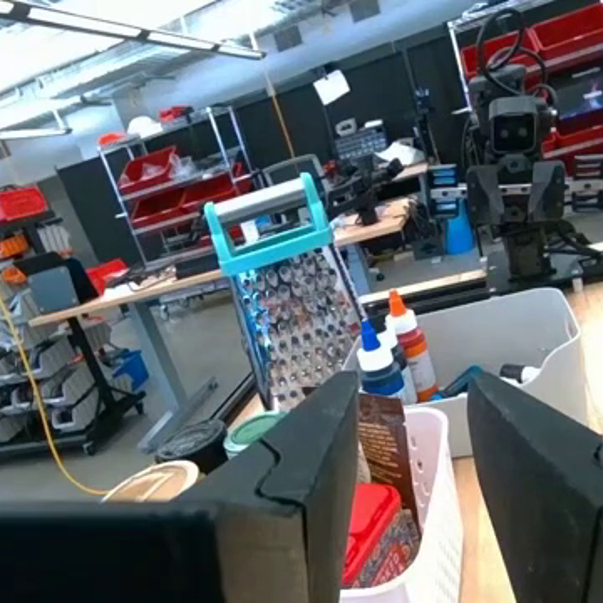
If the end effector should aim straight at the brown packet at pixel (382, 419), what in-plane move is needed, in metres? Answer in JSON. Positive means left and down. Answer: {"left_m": 0.002, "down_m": 0.104}
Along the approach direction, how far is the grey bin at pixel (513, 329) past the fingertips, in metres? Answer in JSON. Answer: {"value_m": 0.390}
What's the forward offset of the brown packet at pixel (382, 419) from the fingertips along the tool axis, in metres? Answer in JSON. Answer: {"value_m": 0.161}
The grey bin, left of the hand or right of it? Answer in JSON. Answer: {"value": "right"}
